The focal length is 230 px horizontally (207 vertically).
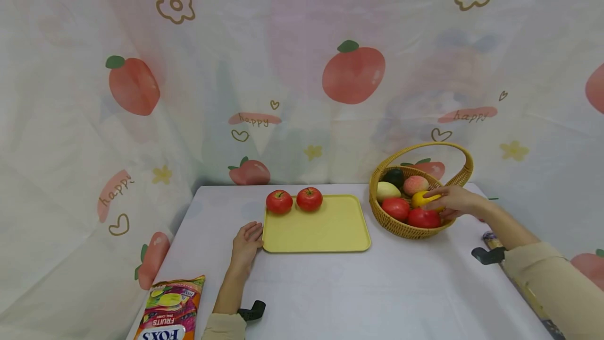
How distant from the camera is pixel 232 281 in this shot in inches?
19.86

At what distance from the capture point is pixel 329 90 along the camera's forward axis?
583 millimetres

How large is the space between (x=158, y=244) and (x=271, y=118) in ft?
1.627

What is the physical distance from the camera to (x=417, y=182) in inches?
28.49

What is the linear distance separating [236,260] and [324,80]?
0.530 metres

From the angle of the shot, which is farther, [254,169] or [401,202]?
[254,169]

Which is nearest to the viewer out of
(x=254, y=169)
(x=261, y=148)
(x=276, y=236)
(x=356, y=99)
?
(x=356, y=99)

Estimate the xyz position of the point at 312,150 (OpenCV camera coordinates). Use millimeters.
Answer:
(68, -69, 718)

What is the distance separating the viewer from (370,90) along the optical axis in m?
0.588

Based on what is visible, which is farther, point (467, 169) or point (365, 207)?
point (365, 207)

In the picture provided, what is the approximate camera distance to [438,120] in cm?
64.1

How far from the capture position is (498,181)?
769 millimetres

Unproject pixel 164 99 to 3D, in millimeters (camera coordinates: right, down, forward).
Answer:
(-358, -223, 646)

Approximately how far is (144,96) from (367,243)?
74.7 centimetres

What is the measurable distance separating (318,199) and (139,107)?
1.848ft

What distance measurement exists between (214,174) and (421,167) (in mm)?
728

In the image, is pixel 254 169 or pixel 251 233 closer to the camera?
pixel 251 233

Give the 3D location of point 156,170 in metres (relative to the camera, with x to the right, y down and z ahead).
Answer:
(-0.385, 0.002, 0.654)

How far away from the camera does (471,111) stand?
609 mm

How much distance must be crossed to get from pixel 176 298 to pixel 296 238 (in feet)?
1.071

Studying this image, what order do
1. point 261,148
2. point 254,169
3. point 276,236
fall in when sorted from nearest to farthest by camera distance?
point 276,236
point 261,148
point 254,169

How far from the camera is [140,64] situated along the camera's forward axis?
22.78 inches

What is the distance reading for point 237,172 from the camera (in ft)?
2.713
